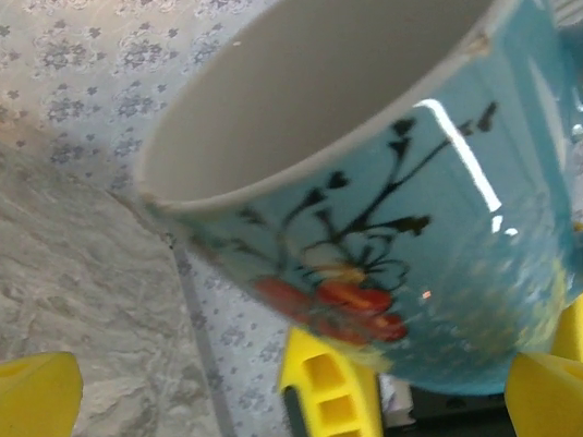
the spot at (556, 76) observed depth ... 2.5 in
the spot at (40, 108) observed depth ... 20.9 in
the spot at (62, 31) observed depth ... 18.0 in
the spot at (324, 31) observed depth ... 4.1 in
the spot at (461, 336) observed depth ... 3.4 in
